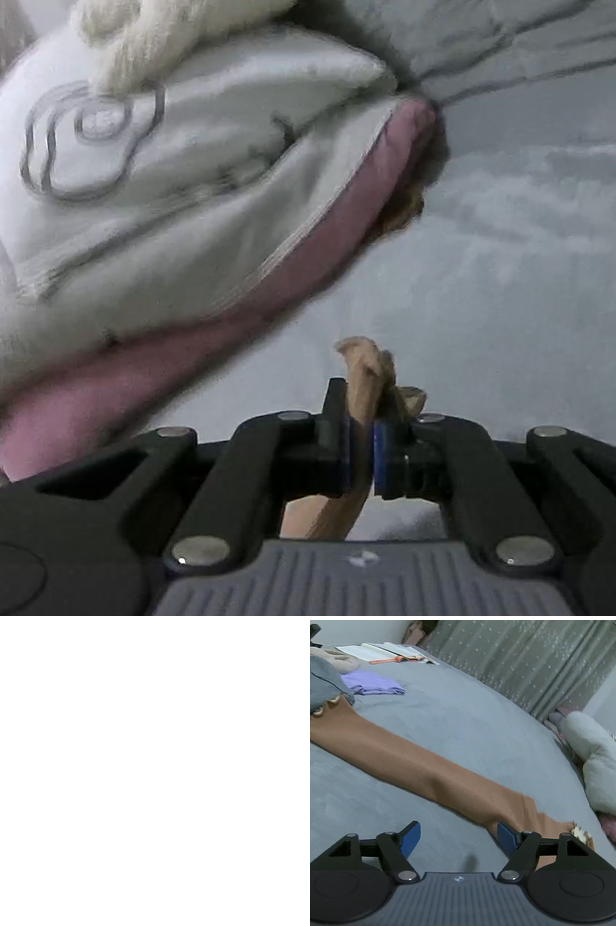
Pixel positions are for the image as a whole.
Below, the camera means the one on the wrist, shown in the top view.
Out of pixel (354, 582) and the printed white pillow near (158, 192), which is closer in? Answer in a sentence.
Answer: Checking pixel (354, 582) against the printed white pillow near (158, 192), the one with less depth is pixel (354, 582).
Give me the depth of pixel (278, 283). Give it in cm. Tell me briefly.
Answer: Pixel (278, 283) sits 41.7 centimeters from the camera.
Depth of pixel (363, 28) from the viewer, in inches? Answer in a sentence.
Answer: The estimated depth of pixel (363, 28) from the camera is 19.1 inches.
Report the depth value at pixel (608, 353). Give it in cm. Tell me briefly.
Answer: Along the camera's viewing axis, pixel (608, 353) is 22.5 centimeters out.
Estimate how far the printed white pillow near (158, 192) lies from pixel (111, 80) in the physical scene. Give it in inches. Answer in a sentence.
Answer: The distance of pixel (111, 80) from the printed white pillow near (158, 192) is about 4.8 inches.
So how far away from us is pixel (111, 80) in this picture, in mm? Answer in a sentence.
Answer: Relative to the camera, pixel (111, 80) sits at a depth of 432 millimeters.
